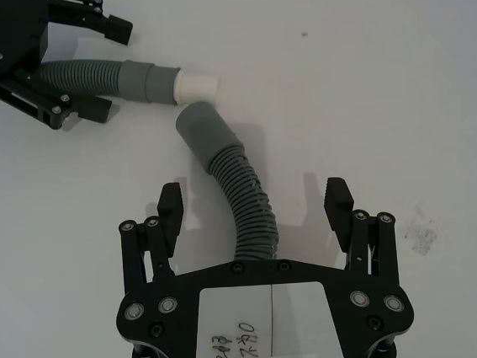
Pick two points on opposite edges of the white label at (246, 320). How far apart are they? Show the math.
Actual span ≈ 4.0 cm
Opposite edges: (198, 320), (331, 320)
Span in pixels = 331 - 198 = 133 px
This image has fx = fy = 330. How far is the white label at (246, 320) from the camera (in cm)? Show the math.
Distance = focal length * actual span / span in pixels = 330 * 4.0 / 133 = 9.9 cm
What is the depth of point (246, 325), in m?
0.097
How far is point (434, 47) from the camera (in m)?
0.240
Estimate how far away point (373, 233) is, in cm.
14.7
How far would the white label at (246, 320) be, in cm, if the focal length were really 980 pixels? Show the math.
Distance = focal length * actual span / span in pixels = 980 * 4.0 / 133 = 29.5 cm
